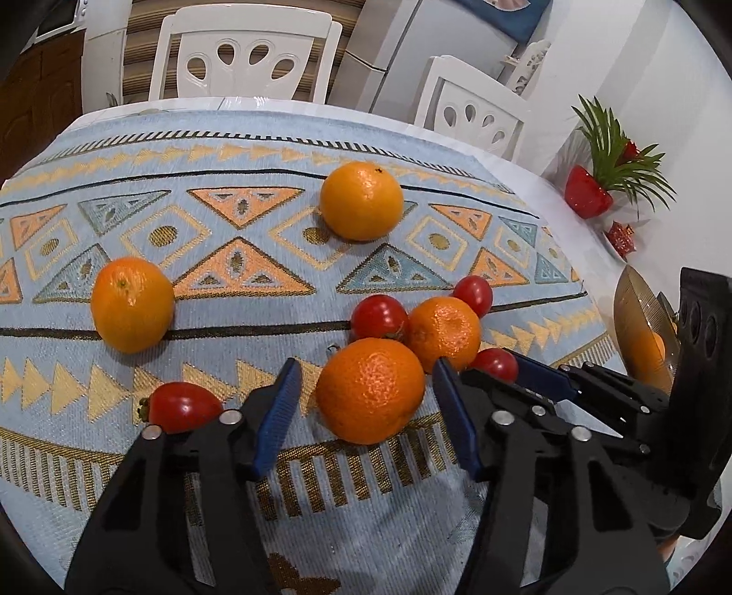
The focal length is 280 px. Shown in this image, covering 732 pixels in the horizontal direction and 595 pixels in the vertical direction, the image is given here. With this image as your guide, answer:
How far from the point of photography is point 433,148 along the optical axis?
1.270 feet

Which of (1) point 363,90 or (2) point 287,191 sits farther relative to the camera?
(1) point 363,90

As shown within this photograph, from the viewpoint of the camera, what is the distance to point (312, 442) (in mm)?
109

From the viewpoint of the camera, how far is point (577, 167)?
1.831 ft

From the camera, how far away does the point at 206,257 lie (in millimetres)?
141

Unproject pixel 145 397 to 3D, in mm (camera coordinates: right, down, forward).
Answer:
(-98, 46, 90)

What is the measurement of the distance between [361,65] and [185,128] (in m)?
1.004

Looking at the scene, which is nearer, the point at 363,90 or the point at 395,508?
the point at 395,508

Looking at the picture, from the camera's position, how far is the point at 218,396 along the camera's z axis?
106 mm

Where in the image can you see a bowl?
(634, 321)

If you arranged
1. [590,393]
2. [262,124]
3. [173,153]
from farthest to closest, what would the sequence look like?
[262,124], [173,153], [590,393]

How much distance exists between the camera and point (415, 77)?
2.731 ft

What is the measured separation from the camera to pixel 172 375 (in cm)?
10.3

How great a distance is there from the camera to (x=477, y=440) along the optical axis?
0.222ft

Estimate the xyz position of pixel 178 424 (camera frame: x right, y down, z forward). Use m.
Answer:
(-0.066, 0.046, 0.076)

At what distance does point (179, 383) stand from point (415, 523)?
119 millimetres

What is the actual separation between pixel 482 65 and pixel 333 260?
1.210 meters

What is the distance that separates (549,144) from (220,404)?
919mm
